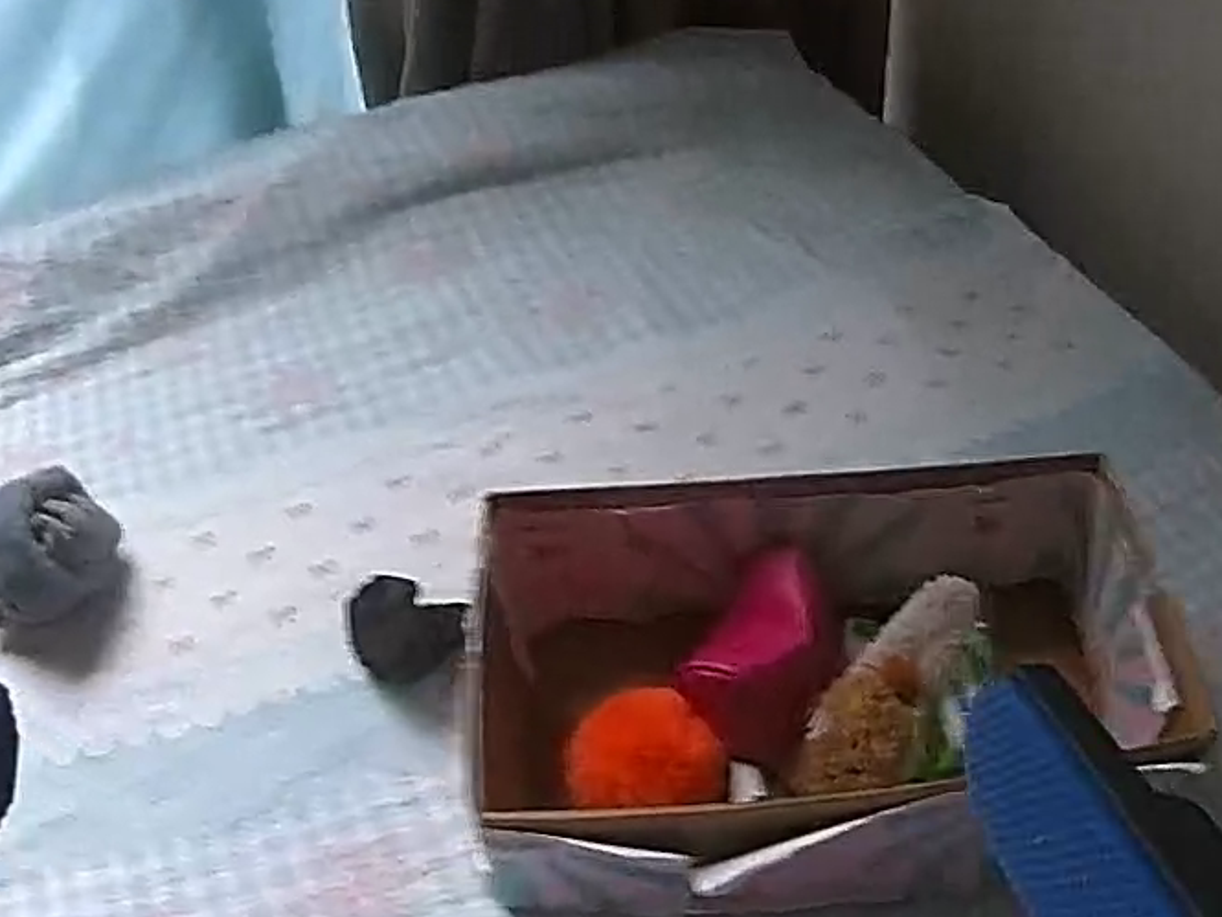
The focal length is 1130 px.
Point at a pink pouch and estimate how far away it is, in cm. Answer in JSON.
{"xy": [761, 647], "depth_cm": 48.2}
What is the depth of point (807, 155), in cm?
88.4
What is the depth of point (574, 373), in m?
0.722
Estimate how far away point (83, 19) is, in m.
1.063
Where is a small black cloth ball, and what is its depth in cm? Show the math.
Pixel: (399, 625)
Opposite edges: (405, 577), (405, 691)
Span in the image = 691 - 577 = 114 px
Actual span ≈ 6.0 cm
Distance from the camera = focal length · actual span / span in the image = 1130 · 6.0 / 114 = 59.5 cm
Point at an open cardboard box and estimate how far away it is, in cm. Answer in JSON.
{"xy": [629, 827], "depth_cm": 39.8}
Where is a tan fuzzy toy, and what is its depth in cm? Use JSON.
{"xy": [868, 708], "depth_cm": 45.3}
